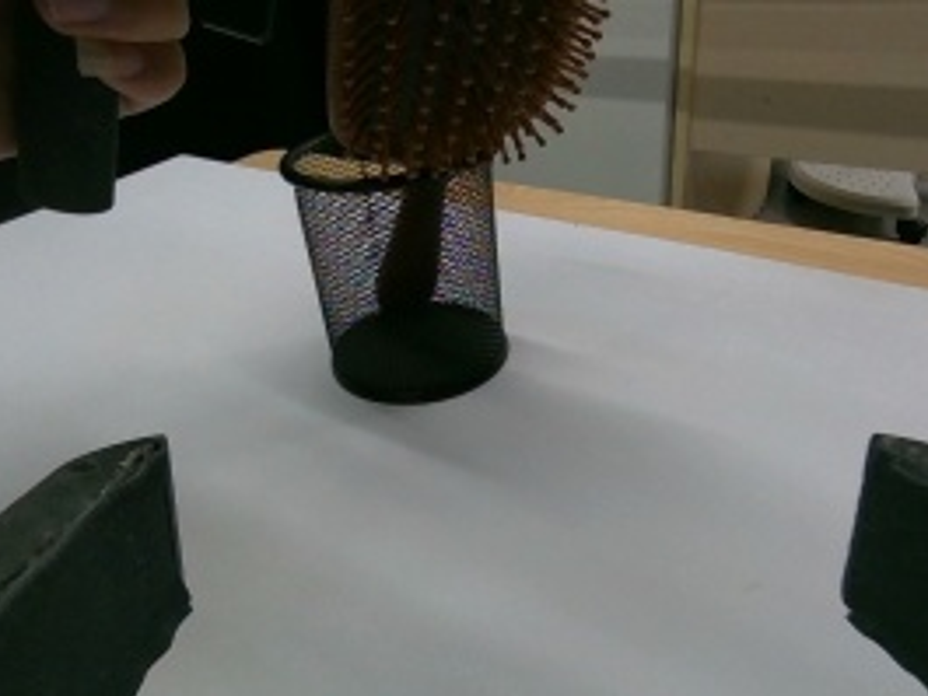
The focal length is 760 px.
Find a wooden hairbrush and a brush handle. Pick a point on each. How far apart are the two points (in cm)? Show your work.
Wooden hairbrush: at (456, 71), depth: about 20.9 cm
Brush handle: at (64, 103), depth: about 22.4 cm
Difference in the image plane: about 11.6 cm
Depth difference = 22.4 - 20.9 = 1.5 cm
Total distance = sqrt(difference in the image plane^2 + depth difference^2) = sqrt(11.6^2 + 1.5^2) = 11.7 cm
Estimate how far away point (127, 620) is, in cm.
8.1
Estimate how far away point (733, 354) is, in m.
0.337
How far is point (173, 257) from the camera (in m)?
0.493
